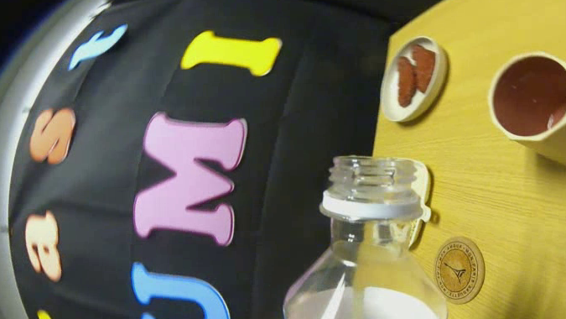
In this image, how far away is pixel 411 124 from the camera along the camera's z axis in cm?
51.1

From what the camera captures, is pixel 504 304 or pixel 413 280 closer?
pixel 413 280

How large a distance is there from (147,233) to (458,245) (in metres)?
0.720

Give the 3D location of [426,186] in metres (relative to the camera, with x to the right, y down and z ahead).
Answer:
(0.226, 0.044, 0.394)

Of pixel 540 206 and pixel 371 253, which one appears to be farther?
pixel 540 206

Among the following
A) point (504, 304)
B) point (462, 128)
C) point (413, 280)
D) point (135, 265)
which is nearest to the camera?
point (413, 280)

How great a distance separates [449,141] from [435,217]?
0.142 m

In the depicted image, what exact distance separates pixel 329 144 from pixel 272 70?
1.024ft

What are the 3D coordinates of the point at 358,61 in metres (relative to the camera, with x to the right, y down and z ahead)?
(0.209, -0.365, 0.806)

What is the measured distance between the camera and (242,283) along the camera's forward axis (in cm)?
63.8

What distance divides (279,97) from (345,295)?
2.394ft

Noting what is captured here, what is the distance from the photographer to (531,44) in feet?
0.743

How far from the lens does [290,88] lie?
30.23 inches

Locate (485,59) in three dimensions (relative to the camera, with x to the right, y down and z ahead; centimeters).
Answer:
(28.6, -20.6, 32.0)

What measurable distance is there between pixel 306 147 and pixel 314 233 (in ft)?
0.849

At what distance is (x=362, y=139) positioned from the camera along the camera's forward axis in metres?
0.742

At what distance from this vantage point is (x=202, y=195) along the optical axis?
689mm

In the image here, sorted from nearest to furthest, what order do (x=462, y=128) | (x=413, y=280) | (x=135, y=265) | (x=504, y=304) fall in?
(x=413, y=280)
(x=504, y=304)
(x=462, y=128)
(x=135, y=265)

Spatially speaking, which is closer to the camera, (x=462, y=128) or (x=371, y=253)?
(x=371, y=253)

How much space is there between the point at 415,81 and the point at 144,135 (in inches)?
27.50

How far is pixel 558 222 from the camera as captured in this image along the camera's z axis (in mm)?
153

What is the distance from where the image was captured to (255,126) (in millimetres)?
737

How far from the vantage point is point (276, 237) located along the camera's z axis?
26.34 inches
